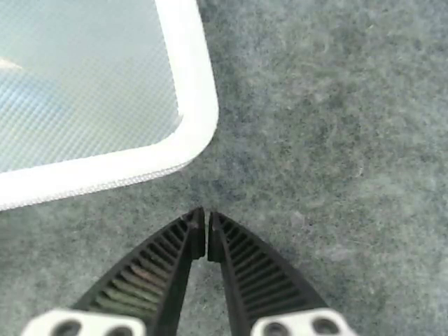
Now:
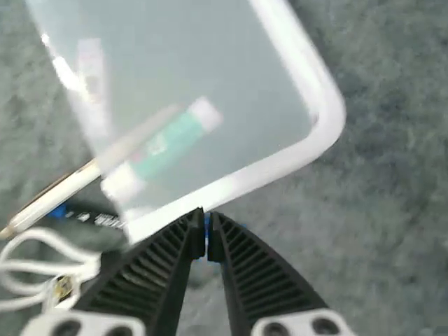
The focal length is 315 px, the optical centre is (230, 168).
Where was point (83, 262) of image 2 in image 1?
out of view
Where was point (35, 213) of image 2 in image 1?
out of view
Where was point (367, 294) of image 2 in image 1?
[221, 175]
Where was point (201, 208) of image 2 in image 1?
moved
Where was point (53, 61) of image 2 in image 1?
out of view
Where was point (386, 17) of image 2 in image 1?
out of view
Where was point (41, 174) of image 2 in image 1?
out of view
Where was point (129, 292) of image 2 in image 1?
on the gripper
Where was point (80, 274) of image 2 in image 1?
out of view
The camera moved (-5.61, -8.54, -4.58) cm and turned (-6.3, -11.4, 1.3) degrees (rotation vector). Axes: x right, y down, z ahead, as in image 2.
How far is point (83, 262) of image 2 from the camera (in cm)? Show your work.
In image 1: out of view, so can't triangulate
Estimated depth ~ 21.0 cm
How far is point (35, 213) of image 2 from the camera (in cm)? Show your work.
In image 1: out of view, so can't triangulate
Estimated depth ~ 21.7 cm
